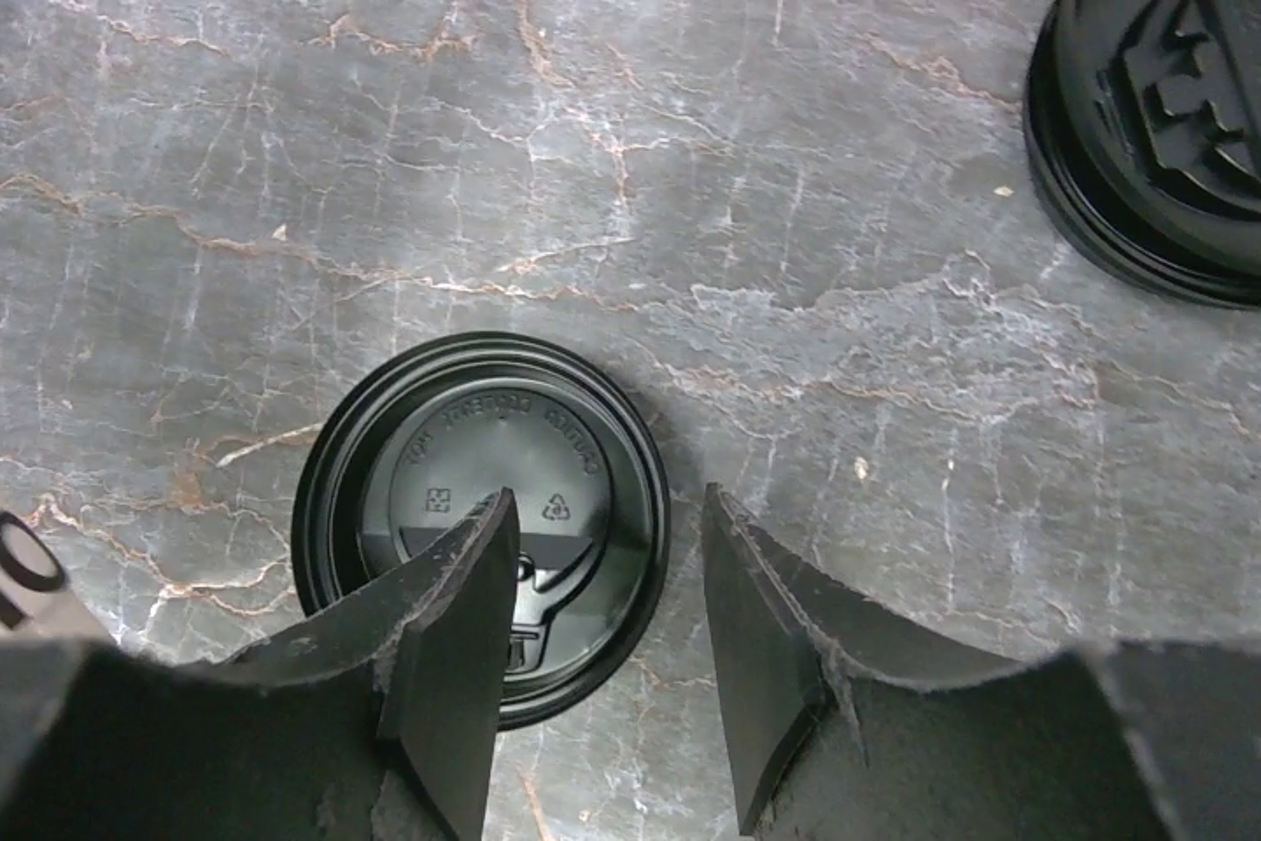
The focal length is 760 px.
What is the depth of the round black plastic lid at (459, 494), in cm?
18.6
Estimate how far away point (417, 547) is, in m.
0.192
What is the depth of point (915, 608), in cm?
17.7
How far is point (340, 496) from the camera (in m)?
0.189
